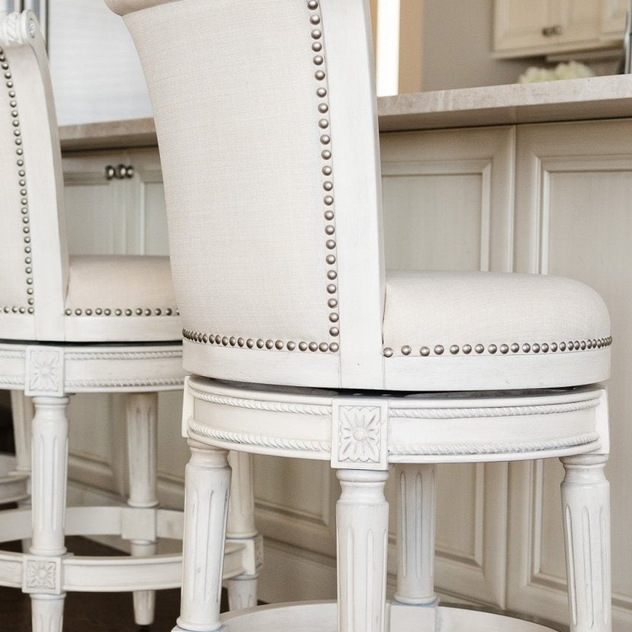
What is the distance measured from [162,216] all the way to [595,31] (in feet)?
7.98

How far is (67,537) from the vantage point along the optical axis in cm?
326

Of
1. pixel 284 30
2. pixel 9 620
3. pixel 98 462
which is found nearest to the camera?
pixel 284 30

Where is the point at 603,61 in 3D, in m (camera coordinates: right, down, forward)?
(0.96, -0.85, 5.17)

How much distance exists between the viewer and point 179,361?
222 centimetres

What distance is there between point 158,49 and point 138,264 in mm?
683

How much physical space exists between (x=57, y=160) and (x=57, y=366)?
0.29 metres

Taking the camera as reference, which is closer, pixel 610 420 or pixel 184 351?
pixel 184 351

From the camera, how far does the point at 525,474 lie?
221 centimetres

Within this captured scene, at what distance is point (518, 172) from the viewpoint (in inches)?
85.8

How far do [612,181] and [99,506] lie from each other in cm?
117

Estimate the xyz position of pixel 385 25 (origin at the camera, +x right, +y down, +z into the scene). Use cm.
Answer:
(31, -131, 691)

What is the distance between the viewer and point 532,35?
5254 mm

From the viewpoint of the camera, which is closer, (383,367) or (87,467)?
(383,367)

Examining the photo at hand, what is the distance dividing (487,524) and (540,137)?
0.58 metres

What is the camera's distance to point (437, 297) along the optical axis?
60.2 inches

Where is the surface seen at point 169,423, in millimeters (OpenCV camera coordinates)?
(-295, 218, 3052)

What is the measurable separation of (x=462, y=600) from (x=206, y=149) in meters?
1.03

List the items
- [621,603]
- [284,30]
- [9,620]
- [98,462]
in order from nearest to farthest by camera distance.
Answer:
[284,30]
[621,603]
[9,620]
[98,462]

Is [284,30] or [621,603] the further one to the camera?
[621,603]

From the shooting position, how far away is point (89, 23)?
4.49 meters

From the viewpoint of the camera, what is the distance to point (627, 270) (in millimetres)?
2040

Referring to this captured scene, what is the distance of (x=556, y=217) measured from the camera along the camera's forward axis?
2.13m
